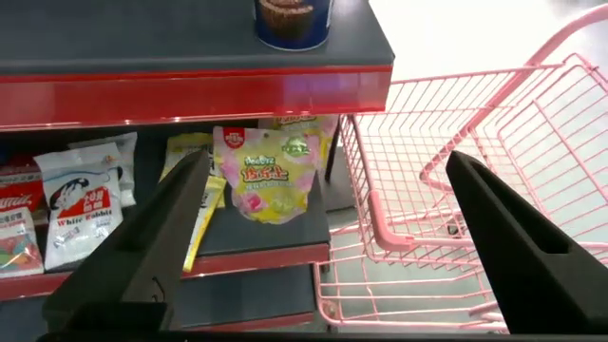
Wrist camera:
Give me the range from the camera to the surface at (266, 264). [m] 0.608
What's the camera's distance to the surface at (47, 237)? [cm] 56.3
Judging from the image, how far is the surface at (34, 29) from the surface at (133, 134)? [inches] 19.6
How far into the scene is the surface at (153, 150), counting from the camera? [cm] 69.7
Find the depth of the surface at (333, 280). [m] 0.990
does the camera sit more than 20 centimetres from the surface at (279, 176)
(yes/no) yes
